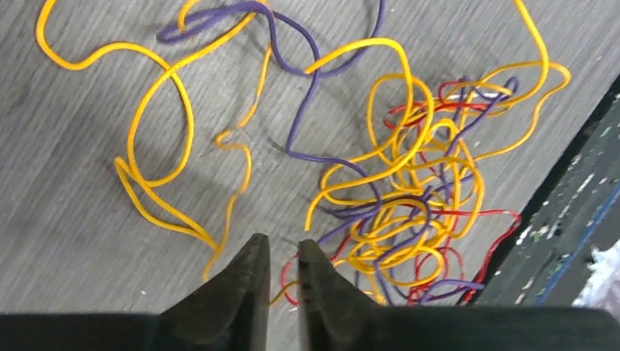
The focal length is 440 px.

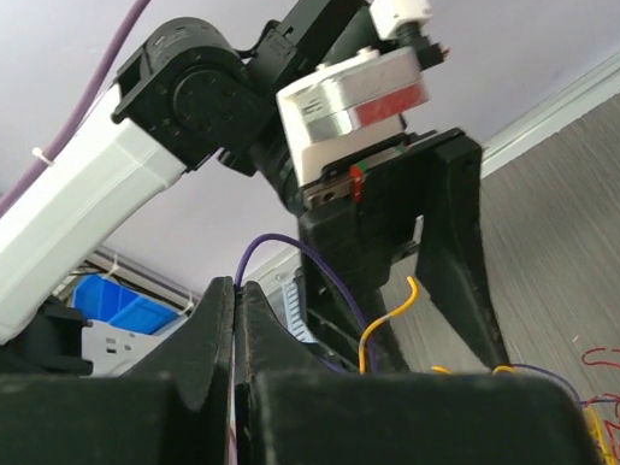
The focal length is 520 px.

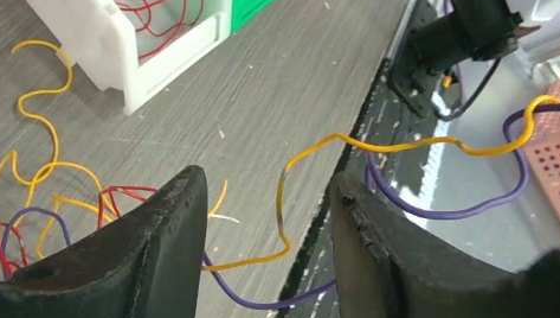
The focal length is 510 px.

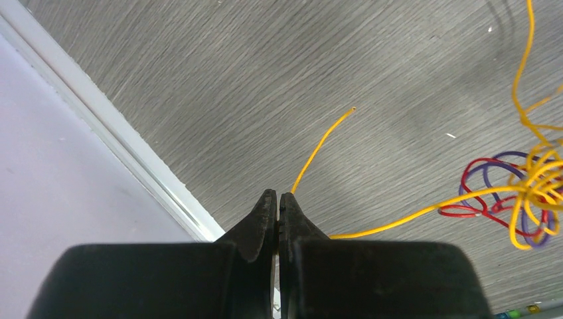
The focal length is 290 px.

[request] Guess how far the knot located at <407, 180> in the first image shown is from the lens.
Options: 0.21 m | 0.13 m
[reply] 0.21 m
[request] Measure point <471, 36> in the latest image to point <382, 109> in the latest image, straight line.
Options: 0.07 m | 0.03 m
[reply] 0.07 m
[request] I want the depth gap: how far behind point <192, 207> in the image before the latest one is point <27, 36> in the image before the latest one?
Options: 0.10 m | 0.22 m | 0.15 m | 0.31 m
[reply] 0.22 m
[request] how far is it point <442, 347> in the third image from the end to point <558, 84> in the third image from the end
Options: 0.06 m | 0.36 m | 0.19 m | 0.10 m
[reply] 0.36 m
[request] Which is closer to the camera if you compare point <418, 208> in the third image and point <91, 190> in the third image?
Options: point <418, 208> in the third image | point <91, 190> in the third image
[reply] point <91, 190> in the third image
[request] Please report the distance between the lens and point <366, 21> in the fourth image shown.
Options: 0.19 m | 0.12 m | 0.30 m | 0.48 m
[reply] 0.19 m
